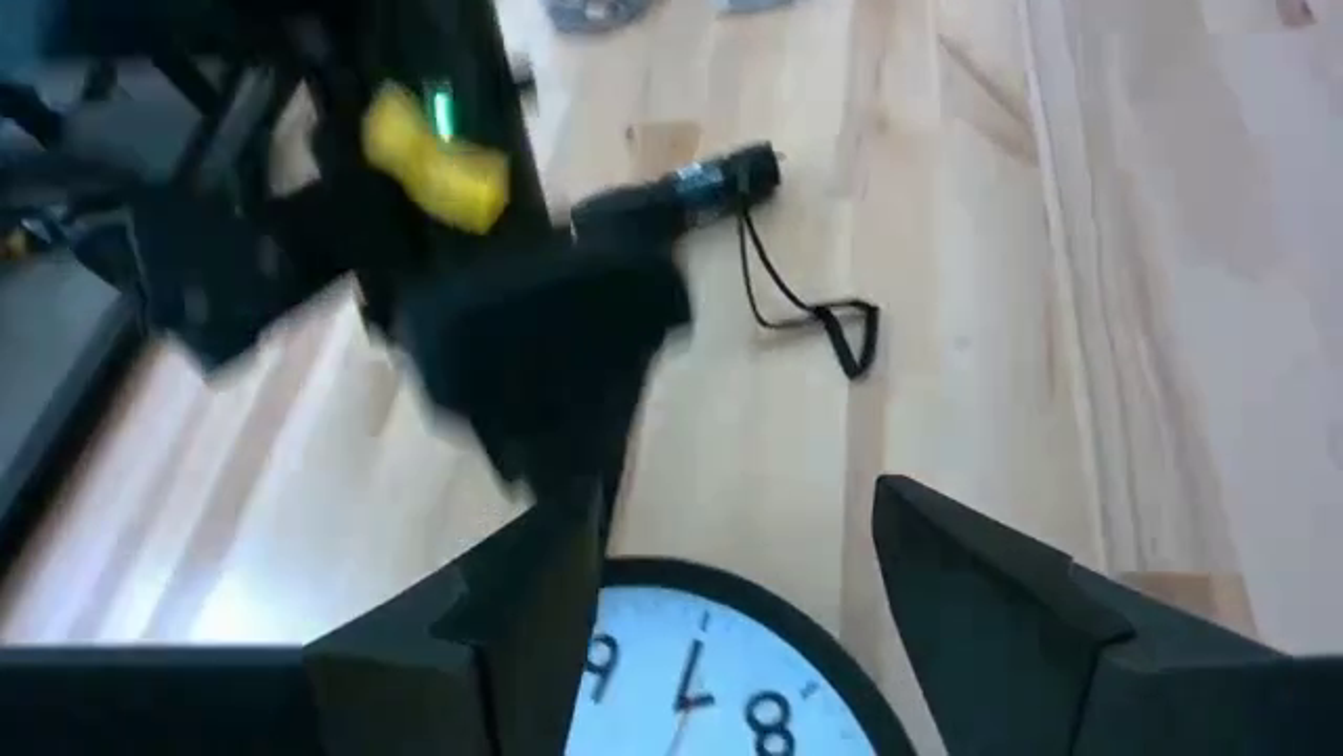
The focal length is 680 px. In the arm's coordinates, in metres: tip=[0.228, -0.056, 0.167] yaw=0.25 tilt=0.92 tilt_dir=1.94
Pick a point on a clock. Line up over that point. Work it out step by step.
Clock: pixel (720, 675)
Going straight down, the gripper lands at: (779, 668)
Gap right in the image ≈ -0.020 m
Gap up in the image ≈ -0.001 m
Image right, in the arm's axes = (cos(yaw), sin(yaw)) = (cos(0.25), sin(0.25)) = (0.969, 0.247)
Image up, in the arm's axes = (-sin(yaw), cos(yaw)) = (-0.247, 0.969)
Move = gap right × image right + gap up × image up = -0.020 × (0.969, 0.247) + (-0.001) × (-0.247, 0.969) = (-0.019, -0.006) m
Goal = tip + move = (0.228, -0.056) + (-0.019, -0.006) = (0.209, -0.062) m
Distance to move = √((-0.019)² + (-0.006)²) = 0.01992 m
Already lined up (within 0.02 m)? 0.01992 < 0.02, so yes
